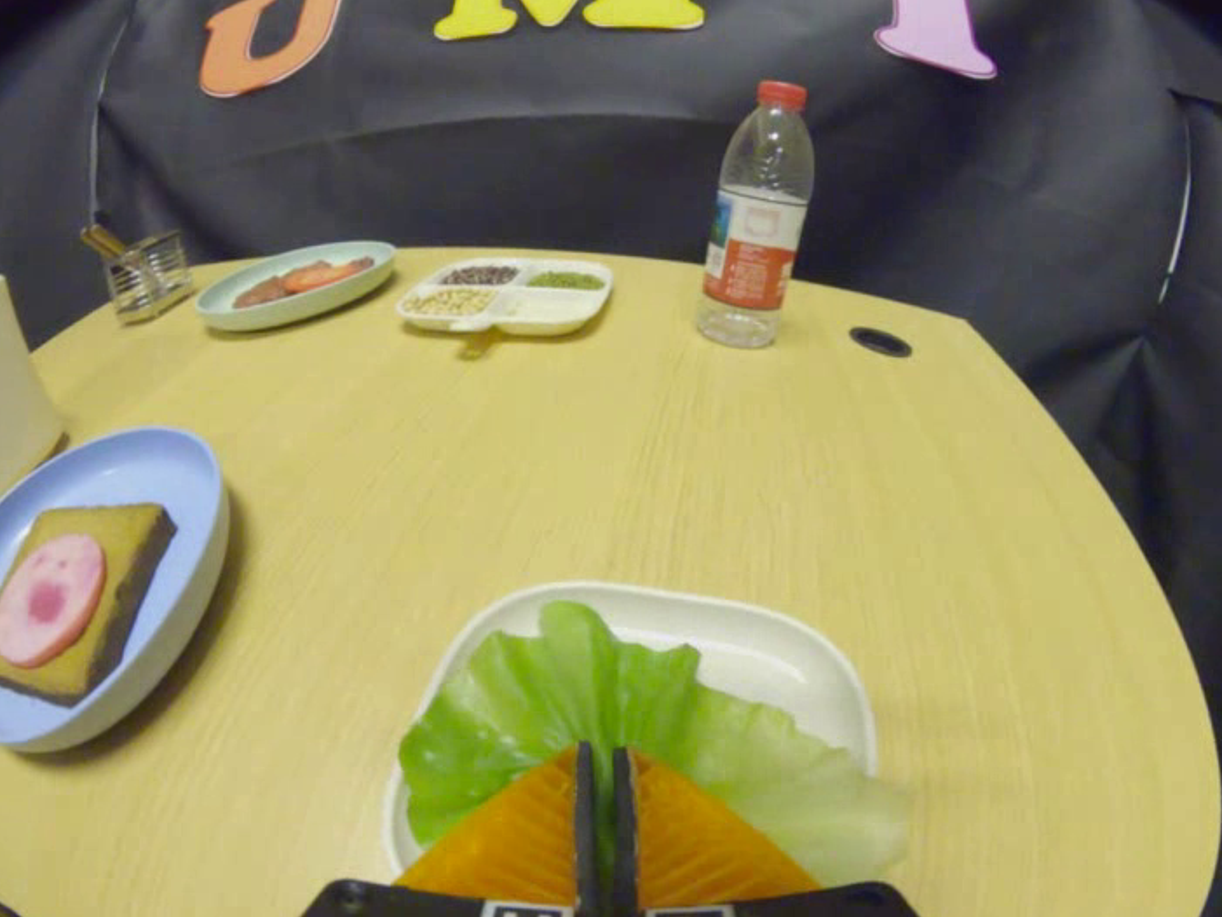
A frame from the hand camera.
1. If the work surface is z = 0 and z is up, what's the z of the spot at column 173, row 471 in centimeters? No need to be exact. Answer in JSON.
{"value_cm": 2}
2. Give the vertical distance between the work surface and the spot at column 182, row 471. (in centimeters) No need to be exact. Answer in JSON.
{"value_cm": 2}
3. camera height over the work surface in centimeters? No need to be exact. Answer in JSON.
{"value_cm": 18}
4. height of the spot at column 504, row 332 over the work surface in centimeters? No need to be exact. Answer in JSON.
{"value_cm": 0}
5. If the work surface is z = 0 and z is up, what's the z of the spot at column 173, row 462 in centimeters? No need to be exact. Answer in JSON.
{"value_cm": 2}
